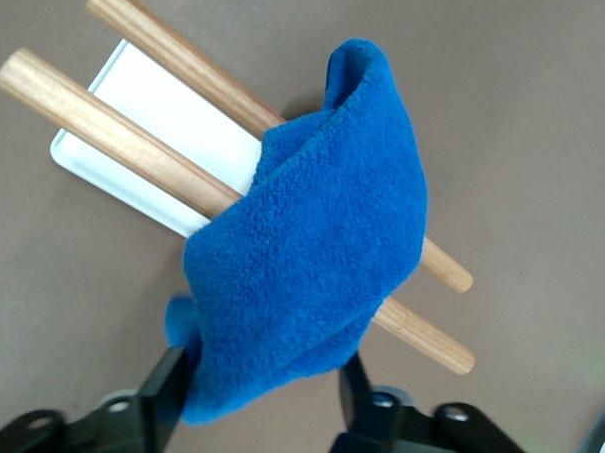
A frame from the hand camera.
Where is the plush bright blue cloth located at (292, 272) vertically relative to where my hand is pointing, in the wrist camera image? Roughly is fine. Up 0.05 m
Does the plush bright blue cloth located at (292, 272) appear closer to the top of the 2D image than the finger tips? Yes
